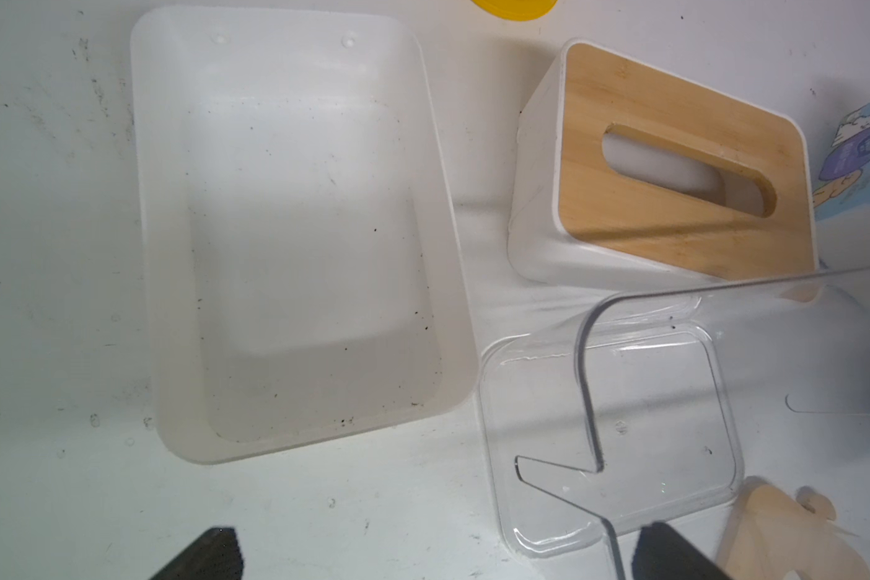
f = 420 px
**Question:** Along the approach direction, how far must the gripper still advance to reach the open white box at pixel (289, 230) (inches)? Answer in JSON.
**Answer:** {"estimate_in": 6.3}

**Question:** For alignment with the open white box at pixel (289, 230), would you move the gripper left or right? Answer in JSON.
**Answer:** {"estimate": "left"}

